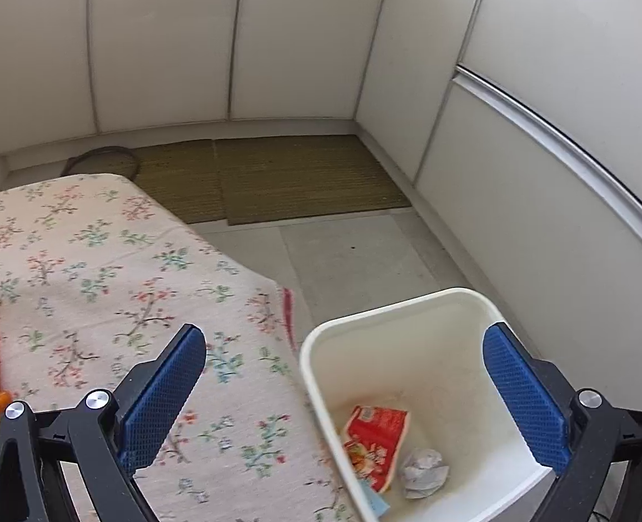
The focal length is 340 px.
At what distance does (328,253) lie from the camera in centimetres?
74.8

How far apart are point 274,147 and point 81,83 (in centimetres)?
62.7

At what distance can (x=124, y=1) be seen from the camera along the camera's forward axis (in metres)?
0.553

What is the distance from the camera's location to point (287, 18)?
0.740 metres

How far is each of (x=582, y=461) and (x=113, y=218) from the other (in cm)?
44.6

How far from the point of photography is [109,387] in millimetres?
231

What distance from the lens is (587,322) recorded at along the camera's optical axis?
16.23 inches

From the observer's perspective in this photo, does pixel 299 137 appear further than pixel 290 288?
Yes

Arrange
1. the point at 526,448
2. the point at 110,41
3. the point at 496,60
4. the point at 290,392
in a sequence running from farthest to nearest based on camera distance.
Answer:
1. the point at 110,41
2. the point at 496,60
3. the point at 526,448
4. the point at 290,392

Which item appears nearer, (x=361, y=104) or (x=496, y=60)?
(x=496, y=60)

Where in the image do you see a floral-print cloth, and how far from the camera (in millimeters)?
[85,259], 304 millimeters

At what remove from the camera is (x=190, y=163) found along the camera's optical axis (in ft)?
2.927

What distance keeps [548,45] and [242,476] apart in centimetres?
66.7

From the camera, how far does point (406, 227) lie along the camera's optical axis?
2.785 feet

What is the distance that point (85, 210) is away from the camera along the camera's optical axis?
0.353 meters

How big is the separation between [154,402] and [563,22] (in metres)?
0.627

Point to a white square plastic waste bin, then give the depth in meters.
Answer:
(462, 301), 0.361 meters

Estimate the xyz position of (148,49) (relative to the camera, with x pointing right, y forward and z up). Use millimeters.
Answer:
(-462, 678, 528)

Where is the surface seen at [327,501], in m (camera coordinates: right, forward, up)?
(0.001, 0.204, -0.175)
